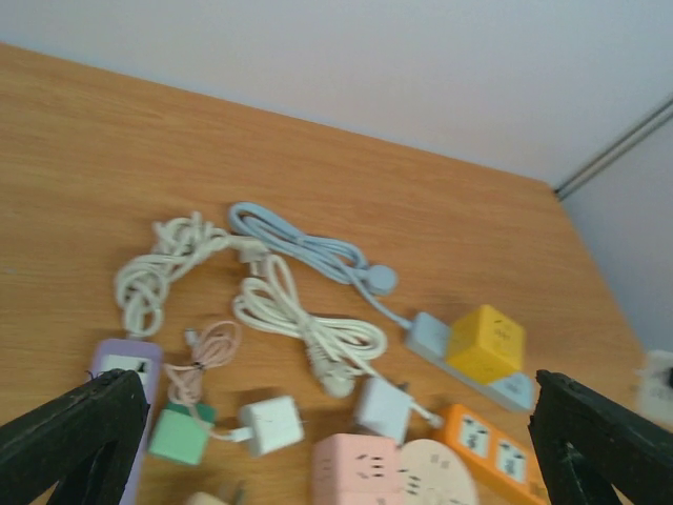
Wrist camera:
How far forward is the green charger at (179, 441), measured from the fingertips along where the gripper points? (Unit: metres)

0.15 metres in the pointing direction.

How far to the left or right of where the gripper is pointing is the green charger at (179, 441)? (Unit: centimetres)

From here, 12 centimetres left.

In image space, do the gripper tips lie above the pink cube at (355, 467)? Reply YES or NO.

YES.

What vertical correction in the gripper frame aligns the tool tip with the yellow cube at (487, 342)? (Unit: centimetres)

The gripper's vertical error to the yellow cube at (487, 342), expressed in its own frame, is 21 centimetres down.

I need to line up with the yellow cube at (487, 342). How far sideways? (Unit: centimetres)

16 centimetres right to line up with the yellow cube at (487, 342).

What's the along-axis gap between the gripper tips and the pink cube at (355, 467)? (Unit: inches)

Approximately 6 inches.

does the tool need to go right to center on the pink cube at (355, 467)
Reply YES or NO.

YES

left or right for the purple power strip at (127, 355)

Looks like left.

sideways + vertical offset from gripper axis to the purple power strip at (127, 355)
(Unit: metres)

Aligning the claw with the purple power strip at (127, 355) in the tool frame takes 0.17 metres left and 0.15 metres down.

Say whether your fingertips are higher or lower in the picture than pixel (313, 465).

The fingertips are higher in the picture.

